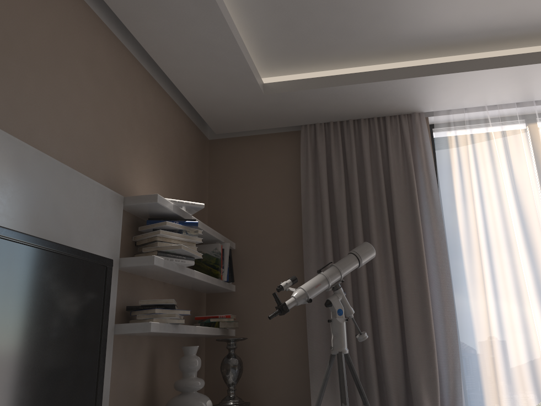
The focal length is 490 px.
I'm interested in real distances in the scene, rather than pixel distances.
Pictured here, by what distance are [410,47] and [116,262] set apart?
2.27 meters

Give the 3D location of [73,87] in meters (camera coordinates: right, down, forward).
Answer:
(-0.92, -0.54, 2.39)

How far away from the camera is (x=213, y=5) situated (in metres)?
2.56

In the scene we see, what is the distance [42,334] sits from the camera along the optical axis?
1785 millimetres

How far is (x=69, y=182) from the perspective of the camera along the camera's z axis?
87.8 inches

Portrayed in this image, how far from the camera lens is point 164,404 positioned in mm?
3008

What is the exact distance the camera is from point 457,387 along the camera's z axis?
3065 mm

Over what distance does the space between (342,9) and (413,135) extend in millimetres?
1280

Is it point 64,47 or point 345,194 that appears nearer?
point 64,47

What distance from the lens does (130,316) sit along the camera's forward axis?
272 cm

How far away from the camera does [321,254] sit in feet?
11.8

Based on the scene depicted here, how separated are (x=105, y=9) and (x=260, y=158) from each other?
5.46ft

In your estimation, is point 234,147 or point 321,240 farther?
point 234,147

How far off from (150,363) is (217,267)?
0.79 meters

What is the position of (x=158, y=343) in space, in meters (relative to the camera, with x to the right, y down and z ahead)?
(-0.66, 0.84, 3.00)

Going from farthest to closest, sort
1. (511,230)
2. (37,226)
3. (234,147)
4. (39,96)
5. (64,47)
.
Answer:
(234,147) → (511,230) → (64,47) → (39,96) → (37,226)

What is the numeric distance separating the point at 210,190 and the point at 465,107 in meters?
2.14

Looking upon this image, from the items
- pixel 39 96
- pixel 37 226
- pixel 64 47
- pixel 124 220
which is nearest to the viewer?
pixel 37 226

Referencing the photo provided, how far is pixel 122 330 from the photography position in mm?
2468

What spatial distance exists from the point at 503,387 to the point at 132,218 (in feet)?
8.60

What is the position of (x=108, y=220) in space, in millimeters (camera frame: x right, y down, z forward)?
(-791, 85, 2508)

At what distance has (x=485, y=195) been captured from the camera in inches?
135

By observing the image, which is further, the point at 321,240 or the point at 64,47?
the point at 321,240
